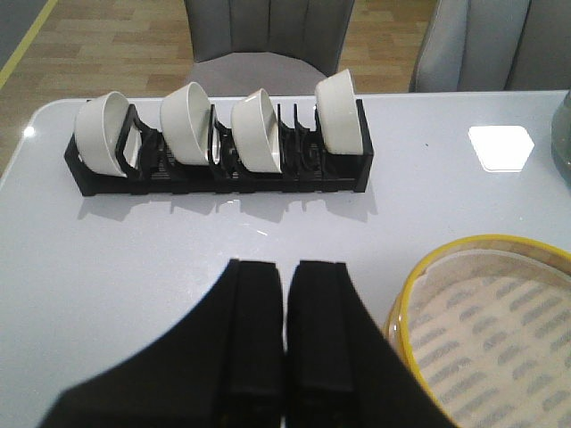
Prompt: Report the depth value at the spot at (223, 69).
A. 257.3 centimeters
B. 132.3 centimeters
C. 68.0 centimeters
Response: B.

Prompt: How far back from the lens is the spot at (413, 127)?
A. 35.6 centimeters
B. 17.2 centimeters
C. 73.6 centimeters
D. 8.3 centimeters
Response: C.

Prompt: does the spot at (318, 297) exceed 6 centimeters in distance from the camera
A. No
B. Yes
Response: B.

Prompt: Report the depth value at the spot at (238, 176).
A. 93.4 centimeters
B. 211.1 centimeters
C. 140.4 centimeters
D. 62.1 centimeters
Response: D.

